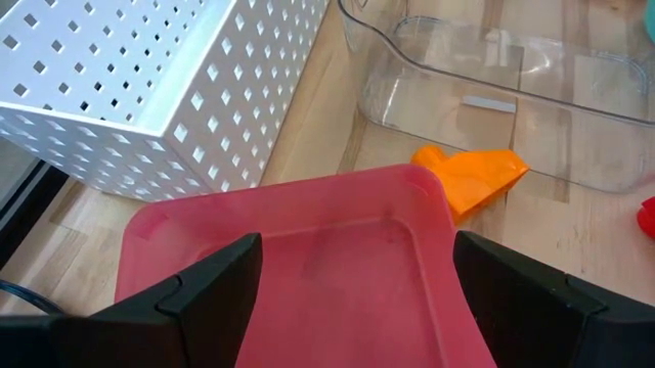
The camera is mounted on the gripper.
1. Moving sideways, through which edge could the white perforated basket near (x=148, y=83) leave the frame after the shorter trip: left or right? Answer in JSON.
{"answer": "left"}
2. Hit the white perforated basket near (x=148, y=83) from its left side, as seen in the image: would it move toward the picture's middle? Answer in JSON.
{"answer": "yes"}
